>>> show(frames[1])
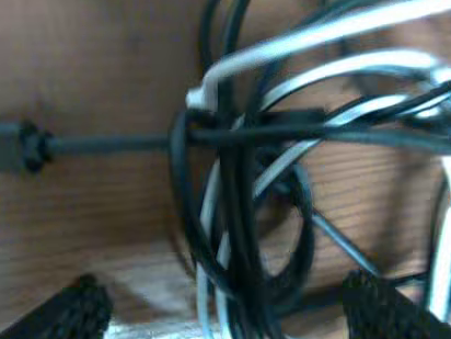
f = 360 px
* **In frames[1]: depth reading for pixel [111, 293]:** 12 cm
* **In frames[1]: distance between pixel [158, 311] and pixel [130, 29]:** 10 cm
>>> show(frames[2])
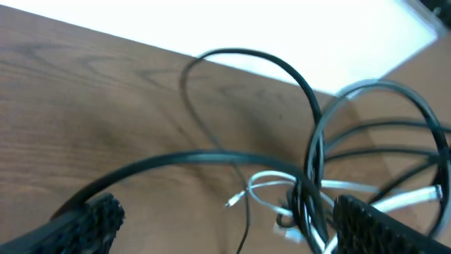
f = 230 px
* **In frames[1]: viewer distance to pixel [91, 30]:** 12 cm
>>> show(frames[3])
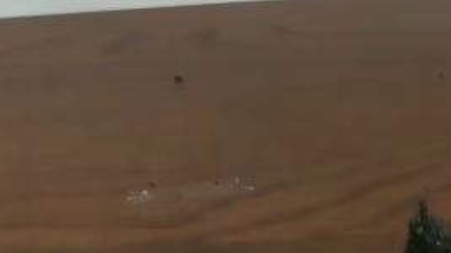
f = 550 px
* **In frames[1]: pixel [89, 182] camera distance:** 12 cm
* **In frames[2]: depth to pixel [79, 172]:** 34 cm
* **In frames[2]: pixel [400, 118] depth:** 85 cm
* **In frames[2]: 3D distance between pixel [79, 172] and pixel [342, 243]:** 37 cm
